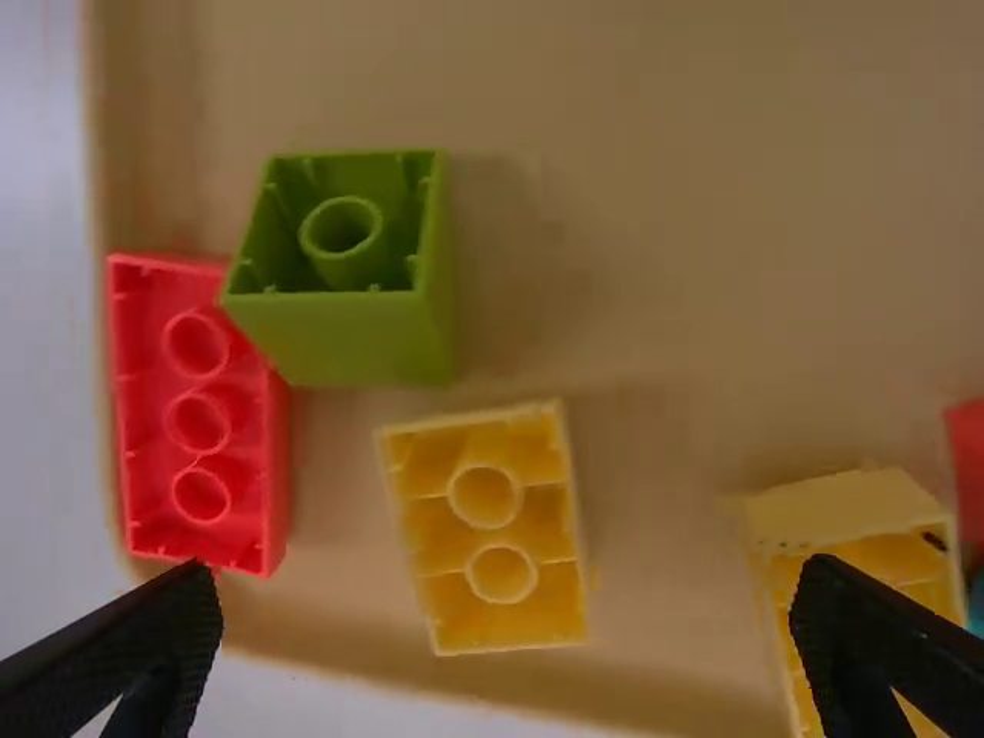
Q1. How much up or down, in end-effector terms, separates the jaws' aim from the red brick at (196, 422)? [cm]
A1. 0.8 cm up

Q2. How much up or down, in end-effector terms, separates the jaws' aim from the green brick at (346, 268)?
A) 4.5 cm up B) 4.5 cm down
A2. A

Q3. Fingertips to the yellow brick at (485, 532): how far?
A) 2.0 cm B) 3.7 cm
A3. A

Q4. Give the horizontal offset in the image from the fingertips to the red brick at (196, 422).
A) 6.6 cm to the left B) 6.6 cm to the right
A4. A

